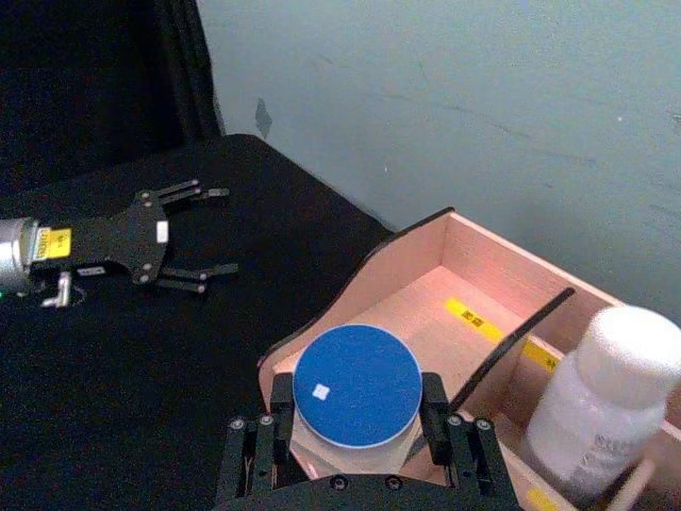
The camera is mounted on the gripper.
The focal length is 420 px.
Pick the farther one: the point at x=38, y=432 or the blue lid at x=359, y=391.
the point at x=38, y=432
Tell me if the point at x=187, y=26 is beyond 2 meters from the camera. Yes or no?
no
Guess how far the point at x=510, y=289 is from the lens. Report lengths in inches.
12.3 inches
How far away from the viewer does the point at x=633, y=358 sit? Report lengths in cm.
15.7 centimeters
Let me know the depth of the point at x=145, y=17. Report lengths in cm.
76.6 centimeters
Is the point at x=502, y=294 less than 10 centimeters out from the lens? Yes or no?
no
